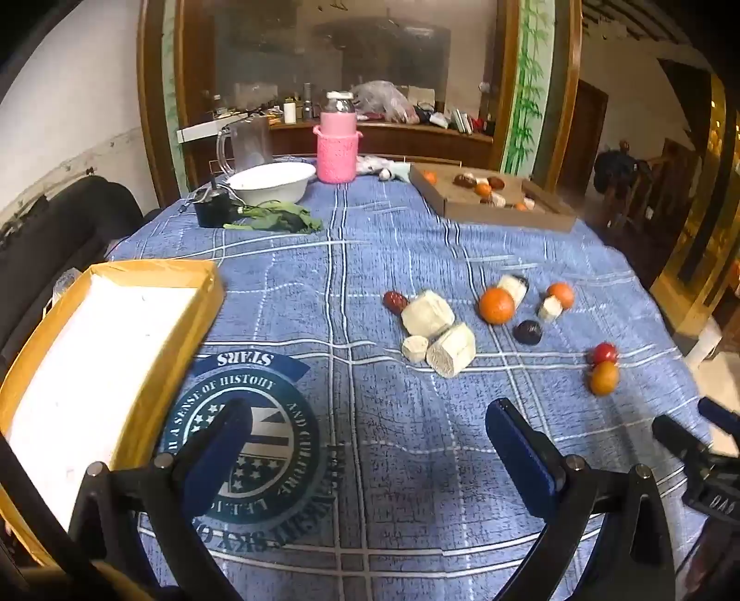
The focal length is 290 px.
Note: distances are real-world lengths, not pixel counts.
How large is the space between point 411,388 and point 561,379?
14.2cm

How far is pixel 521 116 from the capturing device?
0.773m

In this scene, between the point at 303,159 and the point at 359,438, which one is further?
the point at 303,159

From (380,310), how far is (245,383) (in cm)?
13.4

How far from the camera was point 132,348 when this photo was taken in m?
0.206

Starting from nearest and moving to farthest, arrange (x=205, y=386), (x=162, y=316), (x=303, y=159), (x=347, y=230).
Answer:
(x=205, y=386) < (x=162, y=316) < (x=347, y=230) < (x=303, y=159)

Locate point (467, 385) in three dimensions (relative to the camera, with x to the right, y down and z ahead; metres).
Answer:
(0.078, 0.052, 0.207)

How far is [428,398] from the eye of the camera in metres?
0.195

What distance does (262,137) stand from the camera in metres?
0.434

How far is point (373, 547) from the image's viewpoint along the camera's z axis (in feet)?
0.400

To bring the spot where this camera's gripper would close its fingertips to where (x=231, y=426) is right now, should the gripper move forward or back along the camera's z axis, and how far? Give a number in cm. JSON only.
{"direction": "back", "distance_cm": 4.4}

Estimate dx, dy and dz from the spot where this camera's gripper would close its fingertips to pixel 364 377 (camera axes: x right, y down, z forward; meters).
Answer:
(-0.002, 0.009, 0.077)

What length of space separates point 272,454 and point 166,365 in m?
0.099

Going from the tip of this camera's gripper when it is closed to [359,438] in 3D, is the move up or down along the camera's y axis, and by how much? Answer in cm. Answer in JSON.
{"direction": "down", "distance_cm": 4.3}

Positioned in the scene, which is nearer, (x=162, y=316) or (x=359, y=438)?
(x=359, y=438)

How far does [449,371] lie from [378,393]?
0.055 metres

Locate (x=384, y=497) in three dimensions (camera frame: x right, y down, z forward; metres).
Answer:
(0.010, 0.106, 0.144)

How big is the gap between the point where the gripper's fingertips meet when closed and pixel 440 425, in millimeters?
80

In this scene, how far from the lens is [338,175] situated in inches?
19.33

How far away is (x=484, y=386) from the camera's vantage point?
0.676ft

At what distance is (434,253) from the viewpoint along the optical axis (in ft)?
1.091

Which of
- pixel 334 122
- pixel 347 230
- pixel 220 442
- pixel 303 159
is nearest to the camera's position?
pixel 220 442

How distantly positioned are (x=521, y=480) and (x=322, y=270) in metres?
0.271

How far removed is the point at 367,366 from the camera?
215 millimetres

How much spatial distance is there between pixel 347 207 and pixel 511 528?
0.445m

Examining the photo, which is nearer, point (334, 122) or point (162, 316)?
point (162, 316)

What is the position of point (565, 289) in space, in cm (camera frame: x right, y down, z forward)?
(21.6, -3.2, 25.6)
